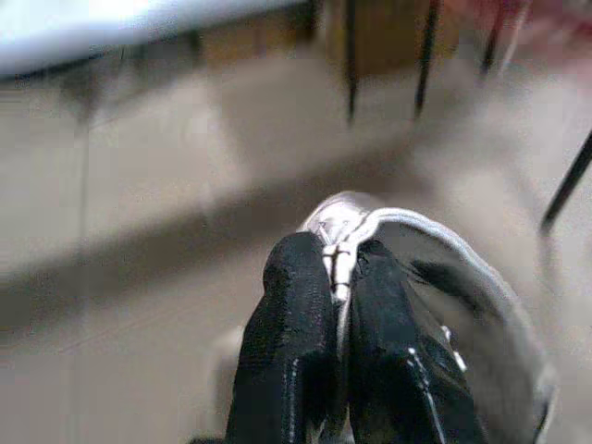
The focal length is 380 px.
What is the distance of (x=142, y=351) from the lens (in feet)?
2.729

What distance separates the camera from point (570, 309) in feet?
2.603

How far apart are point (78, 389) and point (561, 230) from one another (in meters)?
1.164

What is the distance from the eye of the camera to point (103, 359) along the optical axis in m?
0.831

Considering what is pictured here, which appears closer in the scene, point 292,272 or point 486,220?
point 292,272

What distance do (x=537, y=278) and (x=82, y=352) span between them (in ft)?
3.406

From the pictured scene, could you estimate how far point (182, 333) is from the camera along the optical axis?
2.757 ft

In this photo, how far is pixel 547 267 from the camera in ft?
2.771

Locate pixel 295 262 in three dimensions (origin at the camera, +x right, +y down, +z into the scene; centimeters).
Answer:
(-0.1, 0.7, 7.5)

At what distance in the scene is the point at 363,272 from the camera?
0.075 m

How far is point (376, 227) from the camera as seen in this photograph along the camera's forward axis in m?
0.093

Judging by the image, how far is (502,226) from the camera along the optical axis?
35.87 inches

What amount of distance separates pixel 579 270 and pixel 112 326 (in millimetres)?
1073

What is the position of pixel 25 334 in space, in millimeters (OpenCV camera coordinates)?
(-654, 259, 880)

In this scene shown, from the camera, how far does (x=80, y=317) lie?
2.901ft

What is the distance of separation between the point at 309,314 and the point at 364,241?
28 millimetres

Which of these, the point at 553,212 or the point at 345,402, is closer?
the point at 345,402

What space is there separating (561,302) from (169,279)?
0.894 metres

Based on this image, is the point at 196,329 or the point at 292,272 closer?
the point at 292,272

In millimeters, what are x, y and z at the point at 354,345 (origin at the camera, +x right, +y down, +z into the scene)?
(9, 20, 63)
